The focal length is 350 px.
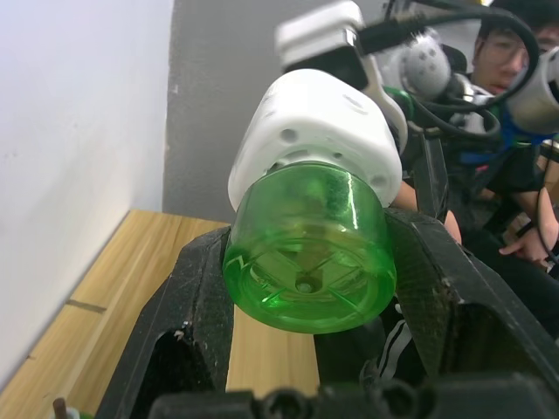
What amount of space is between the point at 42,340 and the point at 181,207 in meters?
0.464

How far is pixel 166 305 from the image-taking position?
6.6cm

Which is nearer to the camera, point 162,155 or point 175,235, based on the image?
point 175,235

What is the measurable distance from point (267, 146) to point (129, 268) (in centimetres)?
37.7

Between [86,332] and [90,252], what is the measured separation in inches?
4.44

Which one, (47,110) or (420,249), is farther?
(47,110)

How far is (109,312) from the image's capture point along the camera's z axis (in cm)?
36.6

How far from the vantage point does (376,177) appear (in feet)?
0.379

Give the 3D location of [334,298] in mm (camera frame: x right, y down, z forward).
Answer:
(15, 24, 93)

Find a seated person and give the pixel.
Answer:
(515, 52)

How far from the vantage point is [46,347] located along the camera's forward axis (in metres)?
0.317

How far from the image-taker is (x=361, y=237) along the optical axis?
3.14 inches

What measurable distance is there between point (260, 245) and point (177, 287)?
22mm

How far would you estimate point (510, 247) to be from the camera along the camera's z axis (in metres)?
0.915

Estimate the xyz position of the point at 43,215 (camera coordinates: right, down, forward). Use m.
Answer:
(-0.212, 0.006, 0.306)

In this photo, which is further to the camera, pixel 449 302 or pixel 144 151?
pixel 144 151

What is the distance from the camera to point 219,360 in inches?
2.93

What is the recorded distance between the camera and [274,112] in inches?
4.43
